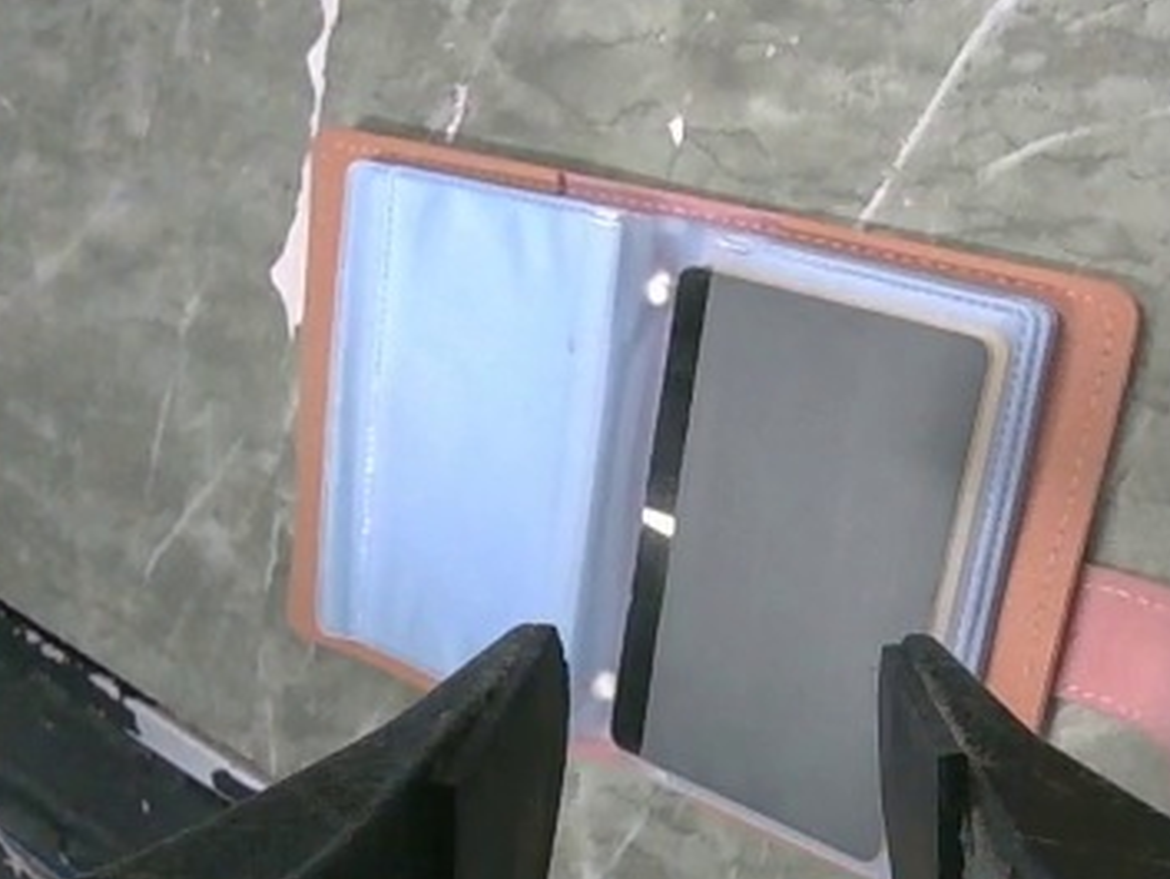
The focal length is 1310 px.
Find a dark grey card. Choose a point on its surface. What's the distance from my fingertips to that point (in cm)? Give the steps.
Where the fingertips would meet: pixel (743, 646), depth ≈ 14.9 cm
Dark grey card: pixel (830, 416), depth ≈ 20.2 cm
Ahead = object depth − fingertip depth = 20.2 − 14.9 = 5.3 cm
Right of the fingertips ≈ 1.2 cm
Down from the fingertips ≈ -2.9 cm
Straight-line distance = √(ahead² + right² + down²) = √(5.3² + 1.2² + (-2.9)²) = 6.2 cm
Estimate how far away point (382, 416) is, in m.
0.248
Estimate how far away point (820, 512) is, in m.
0.205
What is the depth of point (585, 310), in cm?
22.1
